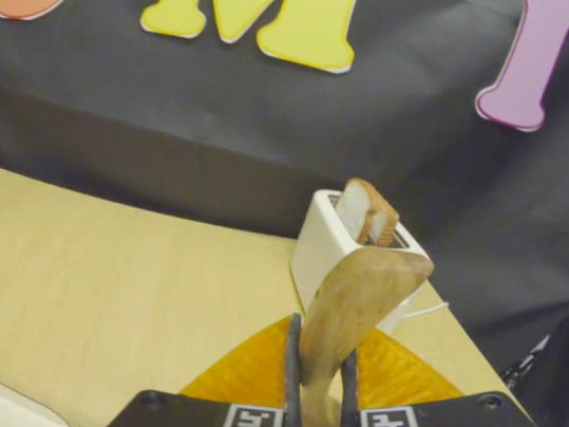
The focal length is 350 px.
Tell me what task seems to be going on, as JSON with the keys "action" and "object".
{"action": "holding or moving", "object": "wooden utensil"}
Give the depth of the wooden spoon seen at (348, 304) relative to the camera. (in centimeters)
9.6 centimetres
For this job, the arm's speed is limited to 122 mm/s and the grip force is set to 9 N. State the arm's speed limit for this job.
The arm's speed is limited to 122 mm/s.
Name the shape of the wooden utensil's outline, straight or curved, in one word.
Curved
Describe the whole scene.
A gripper with orange fingers holds a curved wooden utensil over a light wood-coloured table. Behind it is a white toaster with bread in it, standing near a black backdrop. Colourful cut-out letters are fixed to the backdrop.
